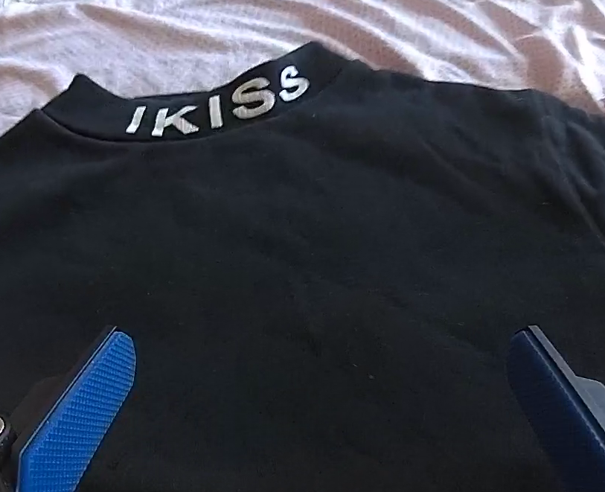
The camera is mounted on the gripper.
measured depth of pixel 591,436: 6.7 cm
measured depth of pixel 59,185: 19.1 cm
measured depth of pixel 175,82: 24.1 cm
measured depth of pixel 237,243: 18.2 cm
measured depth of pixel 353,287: 17.4 cm
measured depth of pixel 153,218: 18.6 cm
